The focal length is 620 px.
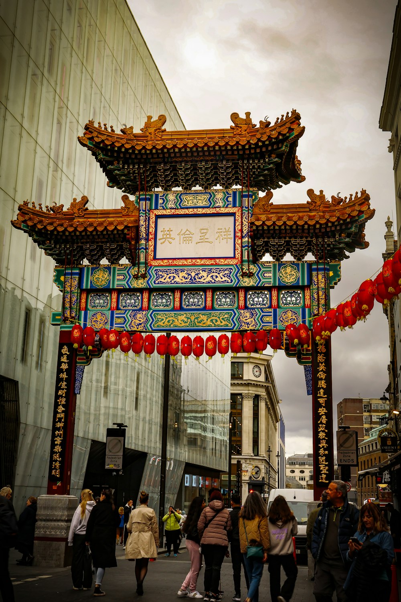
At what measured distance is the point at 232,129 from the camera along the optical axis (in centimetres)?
1627

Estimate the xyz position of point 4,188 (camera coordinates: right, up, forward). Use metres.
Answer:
(-6.70, 3.84, 21.09)

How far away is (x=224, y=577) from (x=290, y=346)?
5.72 meters

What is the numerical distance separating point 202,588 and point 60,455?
5.10 m

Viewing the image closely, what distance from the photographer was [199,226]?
16.3 meters

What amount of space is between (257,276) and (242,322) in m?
1.27

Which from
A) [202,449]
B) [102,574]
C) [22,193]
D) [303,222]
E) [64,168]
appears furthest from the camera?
[202,449]

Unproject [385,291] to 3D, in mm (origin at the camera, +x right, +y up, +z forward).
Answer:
(3586, 191, 11969)

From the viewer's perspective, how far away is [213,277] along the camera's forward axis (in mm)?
15953

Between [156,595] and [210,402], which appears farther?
[210,402]

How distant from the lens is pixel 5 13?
2092 cm

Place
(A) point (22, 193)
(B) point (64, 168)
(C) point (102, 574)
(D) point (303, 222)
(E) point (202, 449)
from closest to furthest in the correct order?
(C) point (102, 574)
(D) point (303, 222)
(A) point (22, 193)
(B) point (64, 168)
(E) point (202, 449)

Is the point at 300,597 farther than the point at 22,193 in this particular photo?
No

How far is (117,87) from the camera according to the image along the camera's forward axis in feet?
111

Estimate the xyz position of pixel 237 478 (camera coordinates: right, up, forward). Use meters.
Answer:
(3.95, -18.64, 64.88)

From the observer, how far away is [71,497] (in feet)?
50.6

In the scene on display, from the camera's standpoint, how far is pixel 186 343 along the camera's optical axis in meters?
16.1

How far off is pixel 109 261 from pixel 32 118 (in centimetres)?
927

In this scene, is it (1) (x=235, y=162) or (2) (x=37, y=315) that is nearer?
(1) (x=235, y=162)

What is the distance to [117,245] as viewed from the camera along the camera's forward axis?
54.8ft

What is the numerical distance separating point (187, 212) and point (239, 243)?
5.39 ft

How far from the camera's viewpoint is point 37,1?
77.9 feet

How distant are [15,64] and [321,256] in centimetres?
1353
